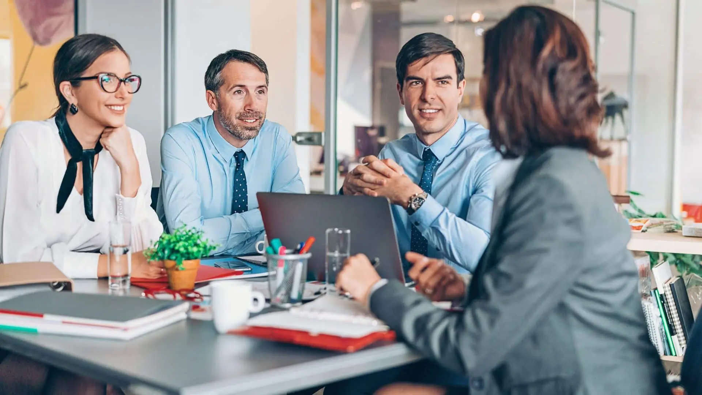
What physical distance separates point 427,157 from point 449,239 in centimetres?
50

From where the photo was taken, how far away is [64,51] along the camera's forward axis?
7.63ft

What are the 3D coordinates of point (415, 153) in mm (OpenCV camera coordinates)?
(238, -161, 2609)

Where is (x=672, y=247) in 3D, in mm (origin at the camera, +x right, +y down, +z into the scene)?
(1239, 194, 2723)

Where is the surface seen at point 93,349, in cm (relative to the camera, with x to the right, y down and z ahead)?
(-45, 27, 124)

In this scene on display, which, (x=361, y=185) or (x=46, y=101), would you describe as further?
(x=46, y=101)

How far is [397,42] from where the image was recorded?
432cm

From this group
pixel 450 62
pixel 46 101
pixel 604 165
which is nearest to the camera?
pixel 450 62

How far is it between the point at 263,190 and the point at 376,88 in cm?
155

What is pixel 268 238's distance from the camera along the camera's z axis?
190cm

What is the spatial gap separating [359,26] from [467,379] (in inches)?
118

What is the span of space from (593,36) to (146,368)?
4464 millimetres

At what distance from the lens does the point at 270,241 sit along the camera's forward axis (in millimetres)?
1792

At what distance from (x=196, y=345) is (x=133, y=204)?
1149 millimetres

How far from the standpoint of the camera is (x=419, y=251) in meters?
2.33

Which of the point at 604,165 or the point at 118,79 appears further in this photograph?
the point at 604,165

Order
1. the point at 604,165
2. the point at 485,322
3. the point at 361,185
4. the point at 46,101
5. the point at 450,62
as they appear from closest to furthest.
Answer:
the point at 485,322
the point at 361,185
the point at 450,62
the point at 46,101
the point at 604,165

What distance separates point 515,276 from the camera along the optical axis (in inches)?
46.8

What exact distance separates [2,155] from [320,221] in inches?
43.0

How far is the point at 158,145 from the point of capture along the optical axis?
4.16 metres

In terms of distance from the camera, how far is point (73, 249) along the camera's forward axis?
2188mm

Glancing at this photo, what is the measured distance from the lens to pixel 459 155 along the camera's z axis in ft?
8.03

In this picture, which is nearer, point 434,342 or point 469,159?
point 434,342
